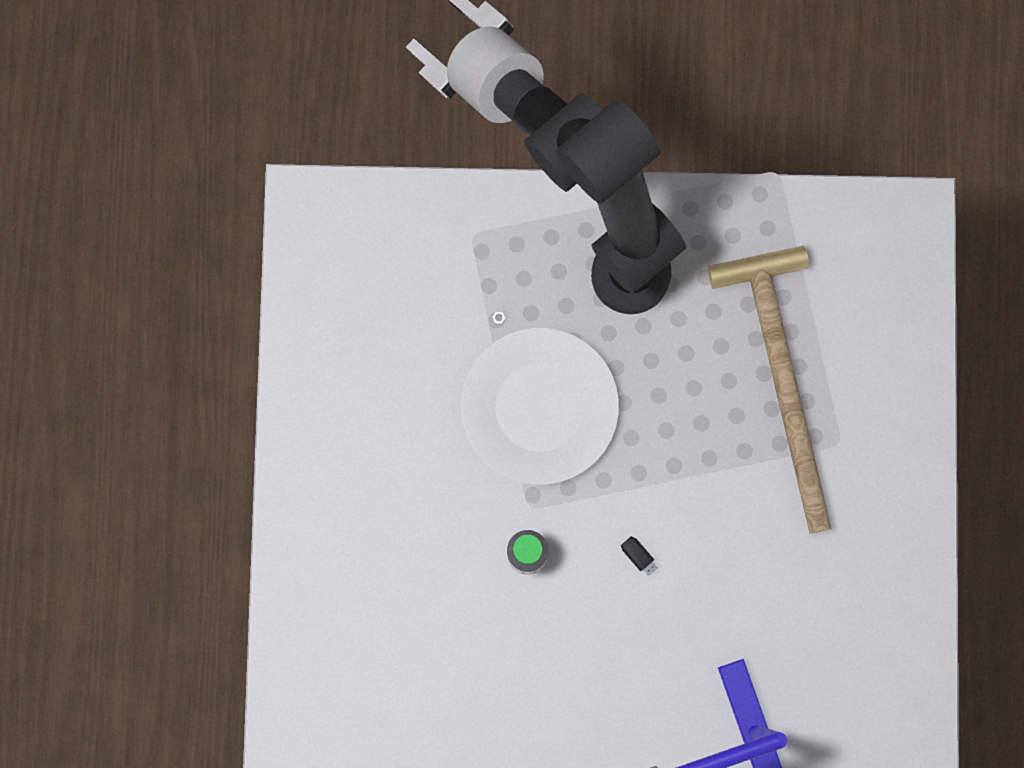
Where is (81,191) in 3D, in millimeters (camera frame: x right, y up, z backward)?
(-653, 292, -3181)

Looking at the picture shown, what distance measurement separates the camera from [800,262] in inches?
92.16

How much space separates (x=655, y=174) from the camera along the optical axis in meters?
2.381

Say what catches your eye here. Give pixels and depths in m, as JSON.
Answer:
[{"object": "bottle", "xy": [527, 552], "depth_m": 2.214}, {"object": "hammer", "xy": [781, 365], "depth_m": 2.325}]

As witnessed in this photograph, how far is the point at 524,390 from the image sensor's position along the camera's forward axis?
234.4cm

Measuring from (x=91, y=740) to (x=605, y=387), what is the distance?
1.155m

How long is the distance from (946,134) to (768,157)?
0.896ft

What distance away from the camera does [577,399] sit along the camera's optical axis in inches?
92.24

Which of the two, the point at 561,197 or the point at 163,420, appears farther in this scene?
the point at 163,420

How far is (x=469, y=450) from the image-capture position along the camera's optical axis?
2341 millimetres

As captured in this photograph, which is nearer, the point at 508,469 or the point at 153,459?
the point at 508,469

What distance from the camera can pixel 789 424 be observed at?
2319 millimetres

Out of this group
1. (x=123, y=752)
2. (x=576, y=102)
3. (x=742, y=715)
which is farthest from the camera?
(x=123, y=752)

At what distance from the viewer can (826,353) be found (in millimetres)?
2353

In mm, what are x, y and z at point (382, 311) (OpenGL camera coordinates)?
(-146, 82, -2362)

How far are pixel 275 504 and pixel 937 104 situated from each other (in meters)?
1.369

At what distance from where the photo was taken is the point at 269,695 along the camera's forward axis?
7.570 ft

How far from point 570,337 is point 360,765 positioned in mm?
525
